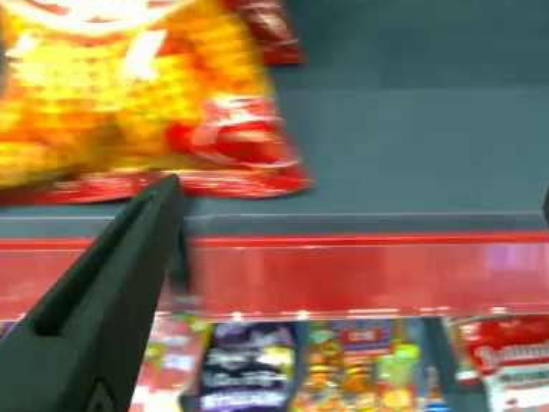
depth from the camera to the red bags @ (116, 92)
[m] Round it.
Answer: About 0.19 m
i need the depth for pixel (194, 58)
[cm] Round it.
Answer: About 20 cm
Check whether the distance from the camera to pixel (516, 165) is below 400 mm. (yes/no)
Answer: Yes
